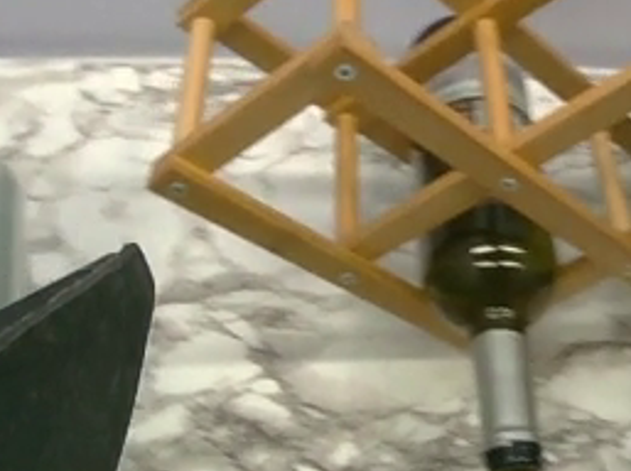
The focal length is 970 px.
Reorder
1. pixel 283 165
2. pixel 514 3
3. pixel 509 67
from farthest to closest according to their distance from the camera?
pixel 283 165
pixel 509 67
pixel 514 3

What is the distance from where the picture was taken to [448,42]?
0.521 meters

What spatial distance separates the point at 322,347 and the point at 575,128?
0.725 ft

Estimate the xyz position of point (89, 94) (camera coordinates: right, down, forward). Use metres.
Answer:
(-0.159, -0.102, 0.716)

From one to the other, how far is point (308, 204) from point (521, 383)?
232mm

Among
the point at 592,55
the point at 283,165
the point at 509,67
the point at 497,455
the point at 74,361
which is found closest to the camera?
the point at 74,361

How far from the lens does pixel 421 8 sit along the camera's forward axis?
69.4cm

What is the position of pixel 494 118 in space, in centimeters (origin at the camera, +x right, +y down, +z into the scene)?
(8.6, -5.6, 45.6)

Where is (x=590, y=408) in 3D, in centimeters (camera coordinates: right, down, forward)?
(15.8, 10.0, 54.5)

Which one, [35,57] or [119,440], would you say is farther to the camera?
[35,57]

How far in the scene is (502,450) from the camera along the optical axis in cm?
43.4

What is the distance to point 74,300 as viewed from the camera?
0.130 m

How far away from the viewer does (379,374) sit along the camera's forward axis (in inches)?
22.30

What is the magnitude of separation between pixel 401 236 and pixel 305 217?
0.154 metres

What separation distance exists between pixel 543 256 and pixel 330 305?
0.152 metres

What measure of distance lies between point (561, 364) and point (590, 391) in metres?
0.024

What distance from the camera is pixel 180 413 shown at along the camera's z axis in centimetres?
55.9

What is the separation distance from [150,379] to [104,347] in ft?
1.454

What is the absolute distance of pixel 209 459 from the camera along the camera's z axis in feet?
1.773

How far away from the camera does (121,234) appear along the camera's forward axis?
2.088 ft

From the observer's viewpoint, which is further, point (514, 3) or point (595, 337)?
point (595, 337)

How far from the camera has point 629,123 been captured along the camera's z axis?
22.70 inches

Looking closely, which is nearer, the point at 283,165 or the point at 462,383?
the point at 462,383
